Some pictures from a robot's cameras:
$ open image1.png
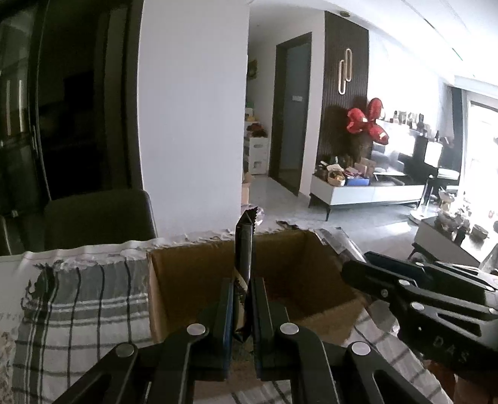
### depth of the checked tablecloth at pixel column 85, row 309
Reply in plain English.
The checked tablecloth at pixel column 85, row 309 sits 31.4 centimetres from the camera.

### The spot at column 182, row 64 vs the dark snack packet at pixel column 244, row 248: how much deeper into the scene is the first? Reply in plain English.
From the camera, the spot at column 182, row 64 is more distant than the dark snack packet at pixel column 244, row 248 by 90.6 centimetres.

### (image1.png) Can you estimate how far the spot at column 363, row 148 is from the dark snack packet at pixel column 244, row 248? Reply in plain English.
Between the dark snack packet at pixel column 244, row 248 and the spot at column 363, row 148, the distance is 268.6 centimetres.

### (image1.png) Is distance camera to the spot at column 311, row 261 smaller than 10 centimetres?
No.

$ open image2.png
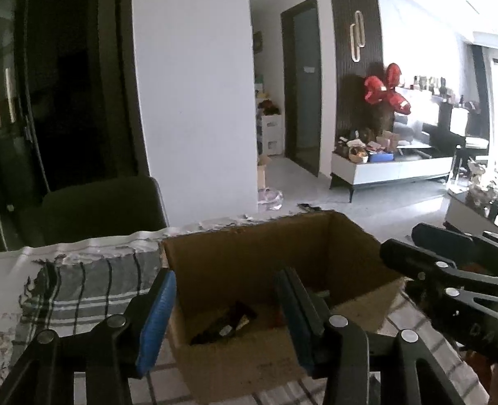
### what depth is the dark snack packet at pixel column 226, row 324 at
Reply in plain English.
The camera sees the dark snack packet at pixel column 226, row 324 at a depth of 31.1 centimetres.

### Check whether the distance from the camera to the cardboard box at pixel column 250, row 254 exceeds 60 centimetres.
No.

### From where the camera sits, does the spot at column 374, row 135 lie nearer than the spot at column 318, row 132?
Yes.

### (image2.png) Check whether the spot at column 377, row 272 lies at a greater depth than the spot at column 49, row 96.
No.

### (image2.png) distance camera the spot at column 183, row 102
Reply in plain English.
Relative to the camera, the spot at column 183, row 102 sits at a depth of 114.0 centimetres.

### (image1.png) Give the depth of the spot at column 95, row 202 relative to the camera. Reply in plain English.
The spot at column 95, row 202 lies at roughly 54.9 centimetres from the camera.

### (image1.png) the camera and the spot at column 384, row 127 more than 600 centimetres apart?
No.

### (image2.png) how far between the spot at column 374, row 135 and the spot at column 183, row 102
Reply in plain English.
The direct distance between the spot at column 374, row 135 and the spot at column 183, row 102 works out to 204.0 centimetres.

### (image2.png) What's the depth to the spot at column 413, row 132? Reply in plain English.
Along the camera's viewing axis, the spot at column 413, row 132 is 257.3 centimetres out.

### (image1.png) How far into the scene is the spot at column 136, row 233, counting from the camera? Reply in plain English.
The range from the camera to the spot at column 136, row 233 is 57.2 centimetres.

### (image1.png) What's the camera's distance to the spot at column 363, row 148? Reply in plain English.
From where the picture was taken, the spot at column 363, row 148 is about 238.6 centimetres away.

